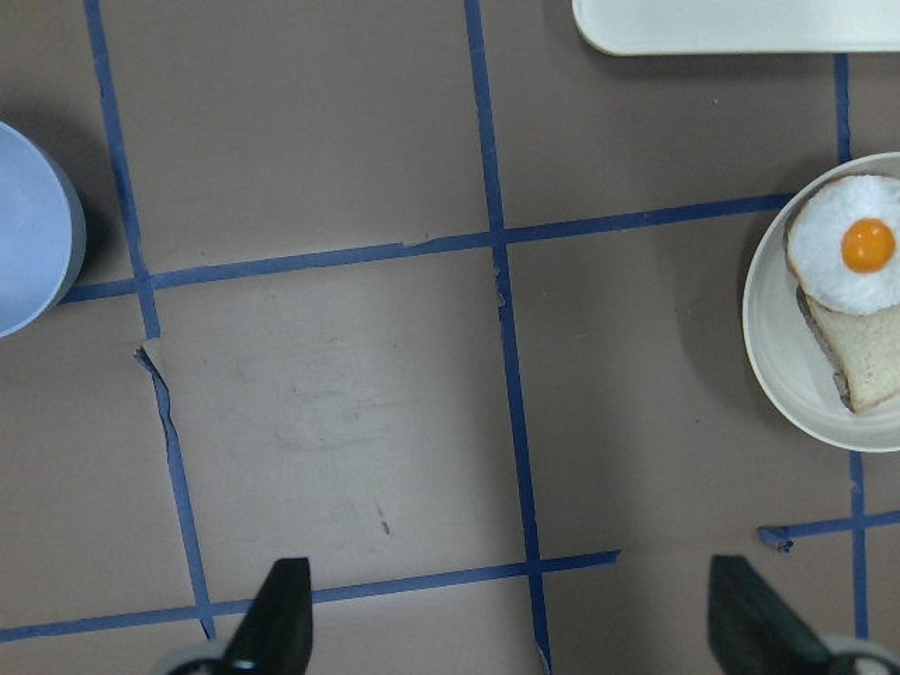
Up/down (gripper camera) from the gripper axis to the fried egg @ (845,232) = up
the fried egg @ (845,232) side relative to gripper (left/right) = right
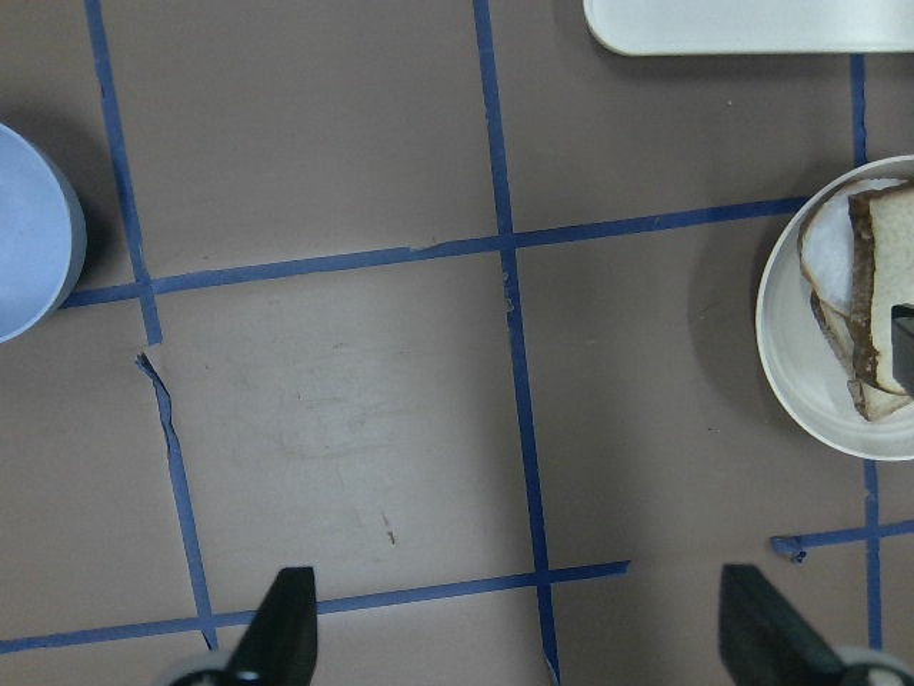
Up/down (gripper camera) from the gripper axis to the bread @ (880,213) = up
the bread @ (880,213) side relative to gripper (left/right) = right
